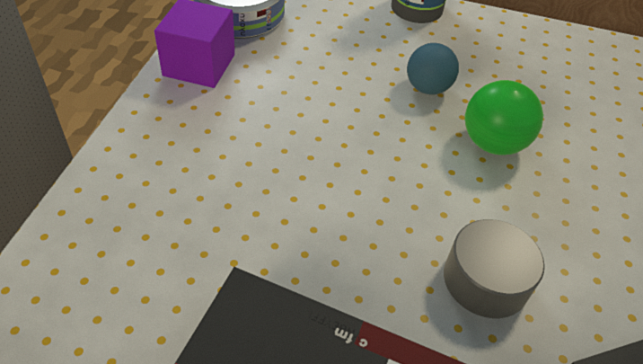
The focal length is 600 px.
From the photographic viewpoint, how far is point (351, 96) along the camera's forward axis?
1.650 feet

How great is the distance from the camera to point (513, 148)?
44.2 centimetres

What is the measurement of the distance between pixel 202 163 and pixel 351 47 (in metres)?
0.189

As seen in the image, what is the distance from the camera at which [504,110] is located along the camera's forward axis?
42.9 cm

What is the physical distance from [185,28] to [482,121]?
242mm

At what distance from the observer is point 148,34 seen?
1789 mm

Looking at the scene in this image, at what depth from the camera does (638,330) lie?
0.381 m

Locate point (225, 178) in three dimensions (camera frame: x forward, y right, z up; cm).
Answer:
(43.7, -7.0, 0.3)

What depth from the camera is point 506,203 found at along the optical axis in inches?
17.30

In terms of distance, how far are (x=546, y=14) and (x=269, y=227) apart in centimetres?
66.7

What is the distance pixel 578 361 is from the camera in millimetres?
361

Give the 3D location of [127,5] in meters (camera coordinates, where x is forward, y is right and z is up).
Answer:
(1.876, -0.617, 0.561)

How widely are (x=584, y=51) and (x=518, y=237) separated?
0.269 meters

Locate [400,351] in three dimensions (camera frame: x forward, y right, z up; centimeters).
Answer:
(31.5, 4.1, -8.9)

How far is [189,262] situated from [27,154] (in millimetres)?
650

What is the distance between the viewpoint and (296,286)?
38.4cm

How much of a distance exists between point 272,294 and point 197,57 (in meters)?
0.230

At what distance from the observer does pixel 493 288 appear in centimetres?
35.7
